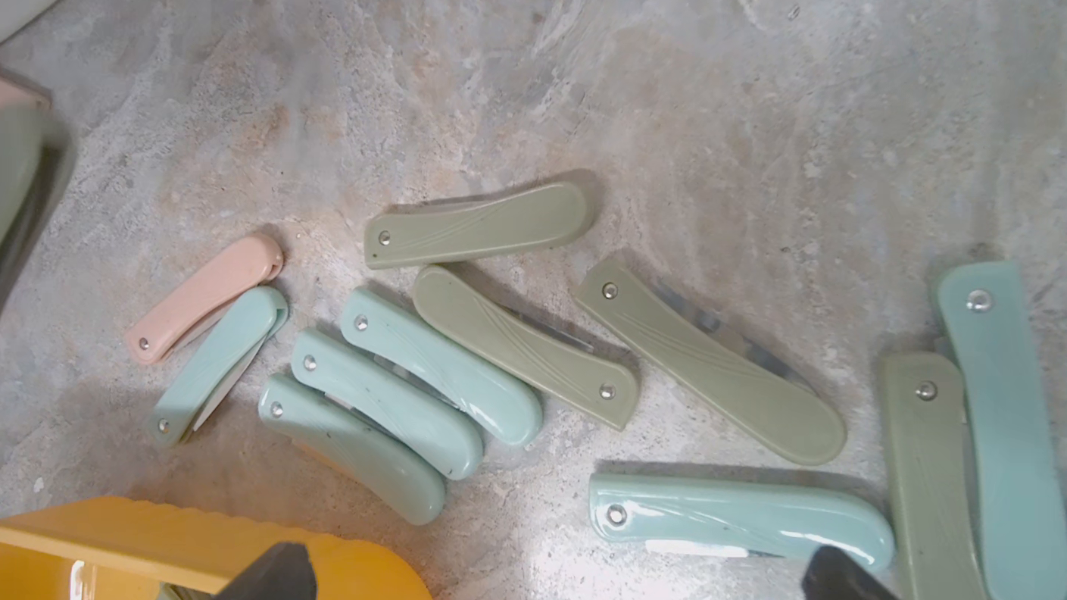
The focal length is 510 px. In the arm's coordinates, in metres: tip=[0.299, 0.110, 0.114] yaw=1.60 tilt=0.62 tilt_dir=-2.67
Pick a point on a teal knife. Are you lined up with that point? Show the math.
Teal knife: at (682, 515)
Spot straight below the gripper: (636, 441)
Error right in the image ≈ 0.017 m
Error up in the image ≈ -0.021 m
Image right, in the arm's axes = (cos(yaw), sin(yaw)) = (cos(1.60), sin(1.60)) = (-0.029, 1.000)
Image up, in the arm's axes = (-sin(yaw), cos(yaw)) = (-1.000, -0.029)
Move = error right × image right + error up × image up = 0.017 × (-0.029, 1.000) + (-0.021) × (-1.000, -0.029) = (0.021, 0.018) m
Goal = tip + move = (0.299, 0.110) + (0.021, 0.018) = (0.320, 0.128) m
Distance to move = √(0.021² + 0.018²) = 0.028 m
Lined up (within 0.02 m)? 0.028 ≥ 0.02, so no
